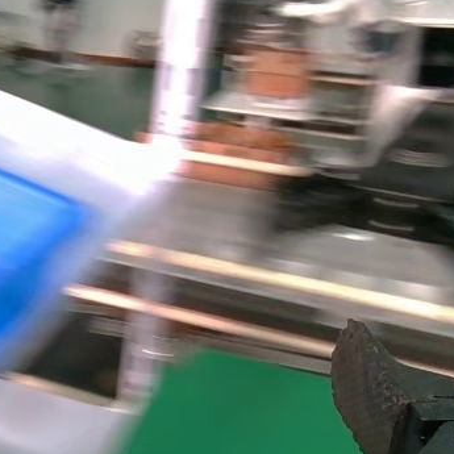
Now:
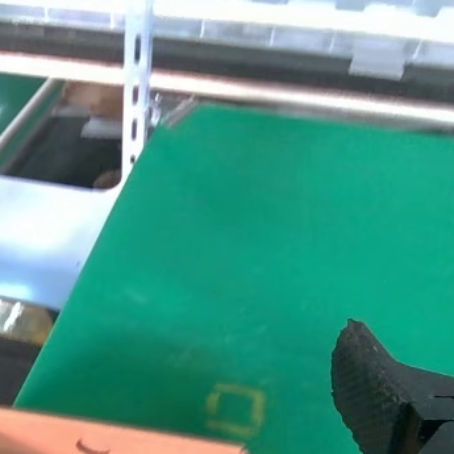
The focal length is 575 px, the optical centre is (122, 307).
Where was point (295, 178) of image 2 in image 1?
[265, 422]
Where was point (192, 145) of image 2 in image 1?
[183, 384]
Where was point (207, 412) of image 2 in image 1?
out of view
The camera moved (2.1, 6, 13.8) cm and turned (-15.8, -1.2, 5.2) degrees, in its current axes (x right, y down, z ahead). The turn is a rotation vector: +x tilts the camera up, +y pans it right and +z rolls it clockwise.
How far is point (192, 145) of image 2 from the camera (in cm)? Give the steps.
Match in image 1: (183, 384)
Lens distortion: small
Corrected for the turn = (183, 384) rotated by (15.8, 1.2, -5.2) degrees = (195, 218)
Shift in y = 218 - 145 = 73 px
Pixels from centre = 218 - 307 = -89 px
Depth = (focal length × move down - pixels from centre × move ahead) / shift = (575 × 6 - (-89) × 13.8) / 73 = (3450 - (-1228.2)) / 73 = 4678.2 / 73 = 64.1 cm
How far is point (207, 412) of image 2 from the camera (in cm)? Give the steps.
Match in image 1: out of view, so can't triangulate
Depth ≈ 39.6 cm
